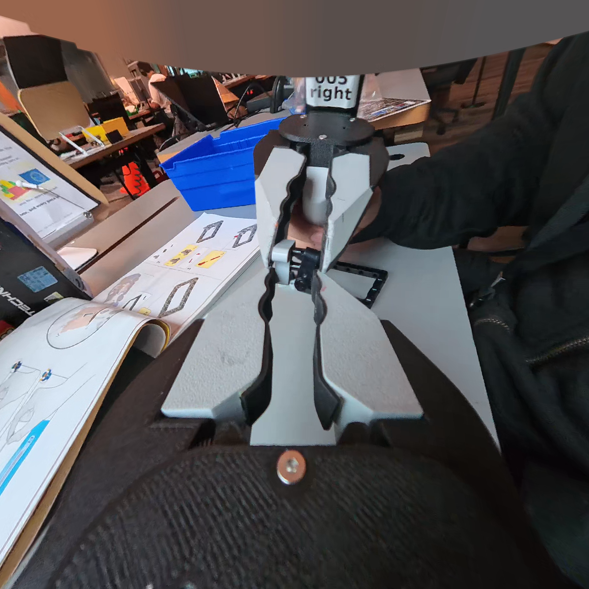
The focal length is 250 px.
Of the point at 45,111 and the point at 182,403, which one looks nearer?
the point at 182,403

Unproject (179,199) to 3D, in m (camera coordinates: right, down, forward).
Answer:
(-0.288, -0.239, 0.622)

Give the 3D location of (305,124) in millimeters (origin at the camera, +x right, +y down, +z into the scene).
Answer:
(9, -133, 193)

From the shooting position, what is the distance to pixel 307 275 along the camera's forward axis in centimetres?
13.3

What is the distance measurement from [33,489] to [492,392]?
1.093ft

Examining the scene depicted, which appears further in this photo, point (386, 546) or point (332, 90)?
point (332, 90)

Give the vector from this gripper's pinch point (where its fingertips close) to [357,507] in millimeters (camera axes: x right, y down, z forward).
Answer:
(12, 53, -108)

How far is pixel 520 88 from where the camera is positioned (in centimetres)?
264.3

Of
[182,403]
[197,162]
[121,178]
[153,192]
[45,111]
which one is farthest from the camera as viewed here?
[121,178]

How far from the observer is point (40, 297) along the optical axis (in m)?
0.310

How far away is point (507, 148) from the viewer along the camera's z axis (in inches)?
9.97

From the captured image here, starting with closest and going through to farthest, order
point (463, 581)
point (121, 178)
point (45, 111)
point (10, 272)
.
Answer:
1. point (463, 581)
2. point (10, 272)
3. point (45, 111)
4. point (121, 178)

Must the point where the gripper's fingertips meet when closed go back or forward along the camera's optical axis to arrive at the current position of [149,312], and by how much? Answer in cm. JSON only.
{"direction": "forward", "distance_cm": 15.5}

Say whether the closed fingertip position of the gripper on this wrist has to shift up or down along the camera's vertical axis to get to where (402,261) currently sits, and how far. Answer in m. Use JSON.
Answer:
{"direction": "up", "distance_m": 0.023}

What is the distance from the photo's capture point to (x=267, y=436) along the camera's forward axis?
181 mm

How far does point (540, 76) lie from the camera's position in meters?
0.243

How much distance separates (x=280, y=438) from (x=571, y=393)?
18.6 centimetres

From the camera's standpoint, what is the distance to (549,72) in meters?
0.232

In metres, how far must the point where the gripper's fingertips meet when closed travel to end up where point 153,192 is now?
0.749

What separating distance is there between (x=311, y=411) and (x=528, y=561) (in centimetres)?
15.5

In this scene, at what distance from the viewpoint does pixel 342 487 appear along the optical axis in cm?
4.7

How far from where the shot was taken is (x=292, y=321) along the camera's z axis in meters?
0.256

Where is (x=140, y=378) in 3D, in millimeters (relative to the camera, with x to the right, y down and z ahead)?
(-45, 24, 72)

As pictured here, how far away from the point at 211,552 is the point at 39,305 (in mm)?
413

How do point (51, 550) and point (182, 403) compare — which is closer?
point (51, 550)

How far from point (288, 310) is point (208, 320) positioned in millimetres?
176

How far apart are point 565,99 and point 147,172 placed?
2.550 m
